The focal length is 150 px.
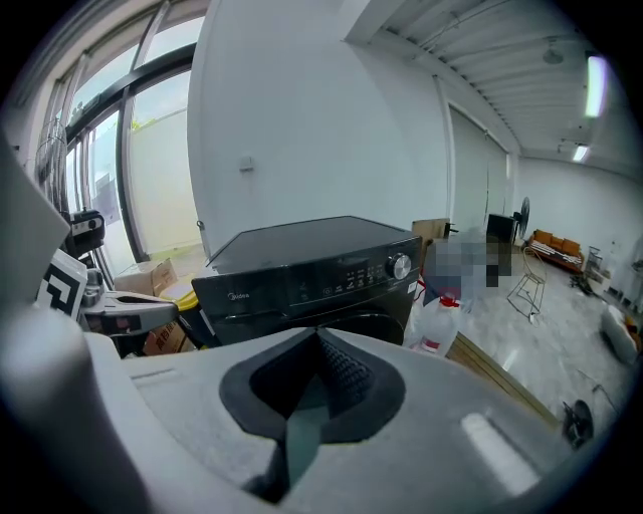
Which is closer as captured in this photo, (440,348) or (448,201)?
(440,348)

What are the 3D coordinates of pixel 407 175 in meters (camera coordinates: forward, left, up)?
(1.096, -0.744, 0.659)

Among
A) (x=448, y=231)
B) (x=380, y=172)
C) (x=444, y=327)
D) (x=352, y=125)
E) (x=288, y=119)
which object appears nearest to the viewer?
(x=444, y=327)

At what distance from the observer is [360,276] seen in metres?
0.329

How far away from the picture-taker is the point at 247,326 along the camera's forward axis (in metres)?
0.306

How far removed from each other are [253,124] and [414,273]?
3.702 feet

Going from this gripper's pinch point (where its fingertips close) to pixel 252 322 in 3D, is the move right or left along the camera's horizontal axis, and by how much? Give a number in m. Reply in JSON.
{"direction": "left", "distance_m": 0.145}

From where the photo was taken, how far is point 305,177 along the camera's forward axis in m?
0.909

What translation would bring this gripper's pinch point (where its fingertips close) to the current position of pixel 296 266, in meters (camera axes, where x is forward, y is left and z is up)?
(0.178, 0.037, 0.026)

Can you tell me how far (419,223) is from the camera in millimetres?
1276

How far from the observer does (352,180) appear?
39.16 inches

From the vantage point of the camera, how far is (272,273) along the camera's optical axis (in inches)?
10.98

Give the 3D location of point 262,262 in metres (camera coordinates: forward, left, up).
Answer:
(0.298, 0.118, -0.021)

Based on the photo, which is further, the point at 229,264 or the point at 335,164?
the point at 335,164

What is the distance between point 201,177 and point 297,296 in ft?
3.210

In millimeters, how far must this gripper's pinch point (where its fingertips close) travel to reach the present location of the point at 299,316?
238

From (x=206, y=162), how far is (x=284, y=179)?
1.677ft

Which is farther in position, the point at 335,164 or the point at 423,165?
the point at 423,165

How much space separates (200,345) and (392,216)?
1793mm

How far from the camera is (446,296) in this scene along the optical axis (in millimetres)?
662

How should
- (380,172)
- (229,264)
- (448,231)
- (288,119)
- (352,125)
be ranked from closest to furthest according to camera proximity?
(229,264), (288,119), (352,125), (380,172), (448,231)

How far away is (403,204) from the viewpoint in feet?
3.858

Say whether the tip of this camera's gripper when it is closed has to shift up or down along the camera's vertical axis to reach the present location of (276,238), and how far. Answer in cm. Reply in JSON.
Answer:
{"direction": "up", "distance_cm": 9.8}

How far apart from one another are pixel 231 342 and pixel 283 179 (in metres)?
0.890

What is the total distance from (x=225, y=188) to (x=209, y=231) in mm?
296

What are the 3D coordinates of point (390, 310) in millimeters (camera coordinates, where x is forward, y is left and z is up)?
(404, -207, -172)

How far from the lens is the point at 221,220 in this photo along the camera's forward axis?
0.849 m
